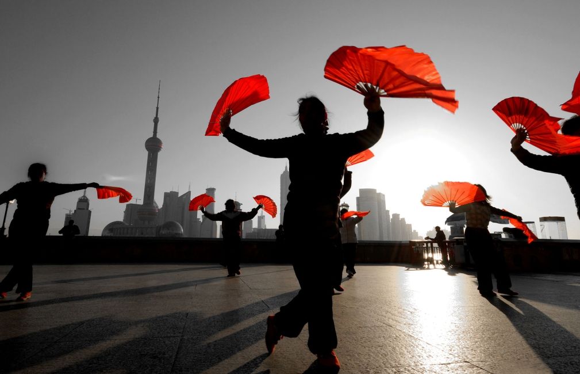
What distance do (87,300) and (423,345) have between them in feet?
13.9

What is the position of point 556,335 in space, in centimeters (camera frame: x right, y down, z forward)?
(233, 130, 260)

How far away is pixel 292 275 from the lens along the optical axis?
26.1 feet

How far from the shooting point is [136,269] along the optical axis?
363 inches

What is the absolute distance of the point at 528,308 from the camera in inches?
152

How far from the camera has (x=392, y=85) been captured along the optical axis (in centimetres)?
203

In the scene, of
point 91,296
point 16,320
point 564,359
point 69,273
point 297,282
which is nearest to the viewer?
point 564,359

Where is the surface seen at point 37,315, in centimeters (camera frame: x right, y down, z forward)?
(-268, 136, 314)

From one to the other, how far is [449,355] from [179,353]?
1847mm

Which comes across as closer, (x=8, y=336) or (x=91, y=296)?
(x=8, y=336)

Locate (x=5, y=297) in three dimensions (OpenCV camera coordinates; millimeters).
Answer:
(-4119, 1602, 4293)

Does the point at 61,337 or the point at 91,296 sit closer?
the point at 61,337

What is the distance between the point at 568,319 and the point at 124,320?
4681mm

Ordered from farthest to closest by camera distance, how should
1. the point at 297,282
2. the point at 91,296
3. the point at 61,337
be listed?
1. the point at 297,282
2. the point at 91,296
3. the point at 61,337

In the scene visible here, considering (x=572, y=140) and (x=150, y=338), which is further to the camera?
(x=572, y=140)

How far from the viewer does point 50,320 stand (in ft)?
9.53

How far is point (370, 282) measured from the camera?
6676 mm

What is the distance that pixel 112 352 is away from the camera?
2.02 meters

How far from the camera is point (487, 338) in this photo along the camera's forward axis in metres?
2.47

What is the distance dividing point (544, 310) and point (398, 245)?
12.7 meters

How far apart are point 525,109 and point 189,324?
4.26m

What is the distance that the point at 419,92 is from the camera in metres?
2.01

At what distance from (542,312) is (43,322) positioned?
5485 mm
